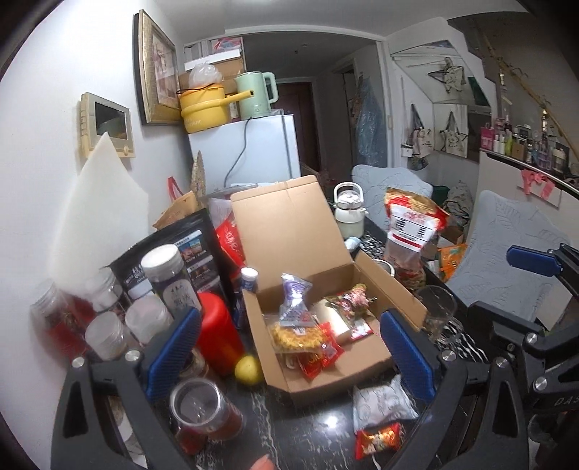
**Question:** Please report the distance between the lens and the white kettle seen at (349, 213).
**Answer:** Roughly 27.4 in.

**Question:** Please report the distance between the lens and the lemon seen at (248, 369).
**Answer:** Roughly 13.3 in.

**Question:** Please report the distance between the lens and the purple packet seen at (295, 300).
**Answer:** Roughly 15.8 in.

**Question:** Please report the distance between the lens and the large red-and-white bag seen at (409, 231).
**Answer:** Roughly 18.3 in.

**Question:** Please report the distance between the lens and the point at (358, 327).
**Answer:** Roughly 16.9 in.

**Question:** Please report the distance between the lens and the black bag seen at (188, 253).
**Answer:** Roughly 15.1 in.

